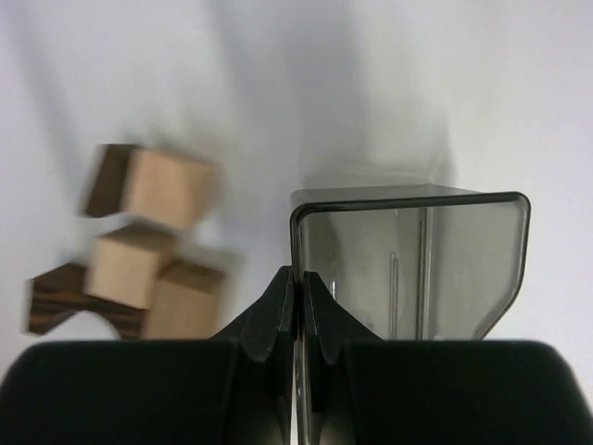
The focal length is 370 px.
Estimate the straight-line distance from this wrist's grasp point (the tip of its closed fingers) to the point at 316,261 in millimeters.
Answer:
35

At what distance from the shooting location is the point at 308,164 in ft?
0.598

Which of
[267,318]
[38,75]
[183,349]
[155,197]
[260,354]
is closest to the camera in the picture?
[183,349]

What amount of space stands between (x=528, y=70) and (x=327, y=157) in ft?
0.331

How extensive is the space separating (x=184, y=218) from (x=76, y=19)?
0.370 ft

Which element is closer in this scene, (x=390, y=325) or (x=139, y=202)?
(x=139, y=202)

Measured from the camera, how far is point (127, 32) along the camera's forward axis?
17.4cm

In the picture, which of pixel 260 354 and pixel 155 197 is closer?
pixel 260 354

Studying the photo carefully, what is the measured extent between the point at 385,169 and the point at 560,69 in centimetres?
9.0

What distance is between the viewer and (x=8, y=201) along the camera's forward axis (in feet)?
0.640

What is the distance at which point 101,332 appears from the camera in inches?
8.23

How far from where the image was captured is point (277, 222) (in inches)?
7.45

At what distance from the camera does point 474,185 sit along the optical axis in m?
0.180

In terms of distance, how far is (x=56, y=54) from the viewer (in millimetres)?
178

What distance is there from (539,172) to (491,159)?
0.081 ft

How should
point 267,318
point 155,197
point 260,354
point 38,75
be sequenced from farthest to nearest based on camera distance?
point 38,75 → point 155,197 → point 267,318 → point 260,354

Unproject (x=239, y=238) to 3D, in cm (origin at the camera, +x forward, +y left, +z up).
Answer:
(19.2, 3.4, -0.6)

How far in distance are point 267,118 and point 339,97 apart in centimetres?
3.6

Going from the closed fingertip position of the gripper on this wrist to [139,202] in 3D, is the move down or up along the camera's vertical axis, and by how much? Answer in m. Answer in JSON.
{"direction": "up", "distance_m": 0.032}

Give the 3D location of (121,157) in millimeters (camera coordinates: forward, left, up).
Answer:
(157, 79, 30)

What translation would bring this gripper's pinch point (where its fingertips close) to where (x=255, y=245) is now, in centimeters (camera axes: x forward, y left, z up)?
(4.4, 2.2, 1.2)

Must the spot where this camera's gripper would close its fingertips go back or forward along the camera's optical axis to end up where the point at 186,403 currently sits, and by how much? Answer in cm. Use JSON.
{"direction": "back", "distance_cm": 11.5}

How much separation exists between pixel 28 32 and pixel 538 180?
0.260m

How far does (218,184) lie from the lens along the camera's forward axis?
7.36 inches

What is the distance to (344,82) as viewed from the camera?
0.568ft

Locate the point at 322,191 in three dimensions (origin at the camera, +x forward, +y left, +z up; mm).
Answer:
(178, -10, 17)

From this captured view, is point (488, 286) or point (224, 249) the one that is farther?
point (224, 249)
